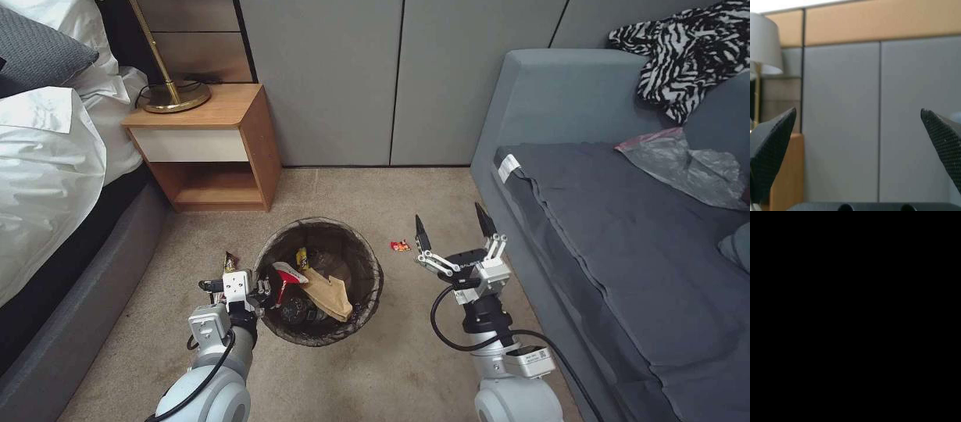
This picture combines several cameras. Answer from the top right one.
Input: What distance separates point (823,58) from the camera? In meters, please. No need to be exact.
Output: Close to 0.98m.
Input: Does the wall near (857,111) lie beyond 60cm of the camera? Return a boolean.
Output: True
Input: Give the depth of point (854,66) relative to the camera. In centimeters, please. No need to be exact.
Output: Point (854,66) sits about 94cm away.
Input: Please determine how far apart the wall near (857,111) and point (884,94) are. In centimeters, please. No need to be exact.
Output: roughly 19cm
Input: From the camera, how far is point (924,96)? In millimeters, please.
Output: Estimated at 858mm.
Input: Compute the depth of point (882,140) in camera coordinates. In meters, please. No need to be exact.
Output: Estimated at 0.91m.
